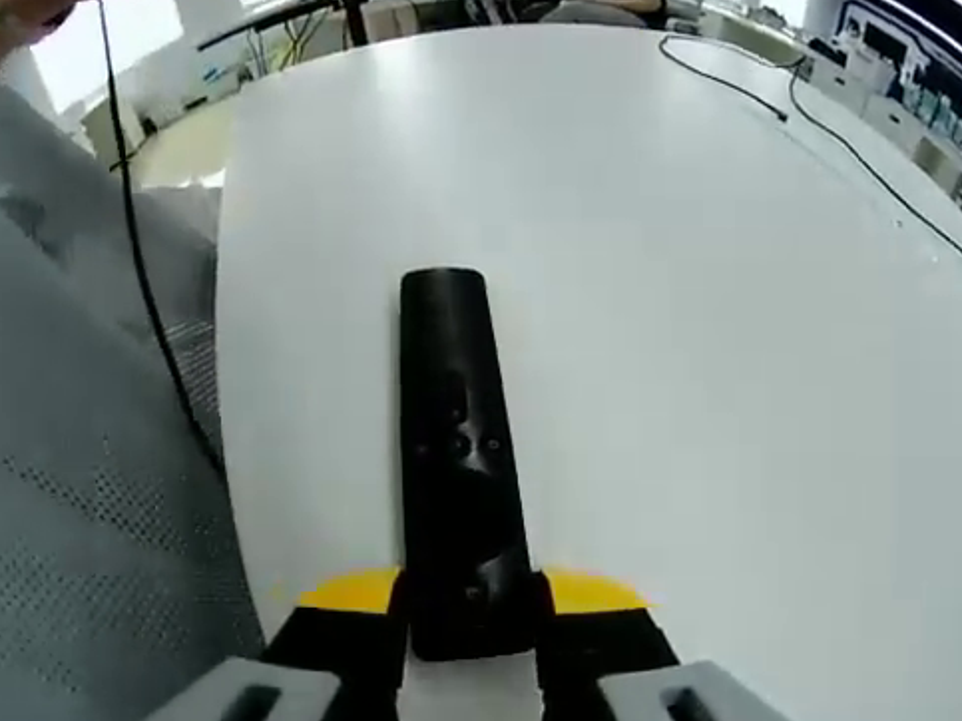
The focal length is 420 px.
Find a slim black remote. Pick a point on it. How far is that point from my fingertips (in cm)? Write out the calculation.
Where the fingertips would meet: pixel (506, 553), depth ≈ 12.8 cm
Slim black remote: pixel (469, 578), depth ≈ 11.3 cm
Forward = object depth - fingertip depth = 11.3 - 12.8 = -1.5 cm
Right of the fingertips ≈ -1.2 cm
Down from the fingertips ≈ 0.2 cm
Straight-line distance = √(forward² + right² + down²) = √((-1.5)² + (-1.2)² + 0.2²) = 1.9 cm
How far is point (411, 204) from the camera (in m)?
0.230
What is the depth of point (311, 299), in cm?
19.3
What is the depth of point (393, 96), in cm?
34.3
